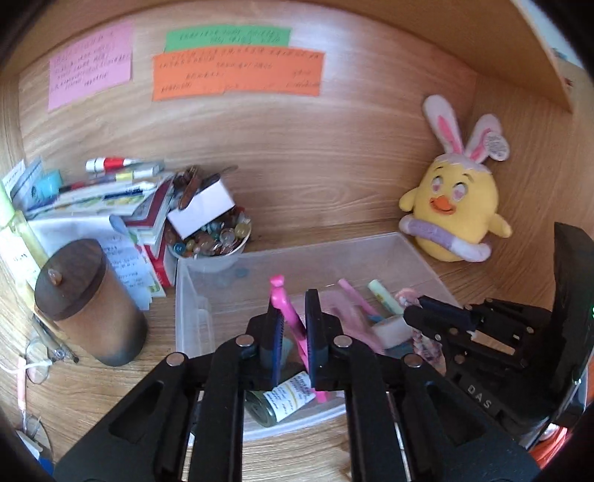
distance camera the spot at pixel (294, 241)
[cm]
36.4 cm
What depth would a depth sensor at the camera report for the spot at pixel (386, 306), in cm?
26.3 cm
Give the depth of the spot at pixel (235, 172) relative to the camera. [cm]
29.3 cm
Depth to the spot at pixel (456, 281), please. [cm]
31.4 cm
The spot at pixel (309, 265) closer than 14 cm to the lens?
no
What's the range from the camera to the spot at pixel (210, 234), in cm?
25.6 cm
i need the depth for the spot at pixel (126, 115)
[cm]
19.2 cm
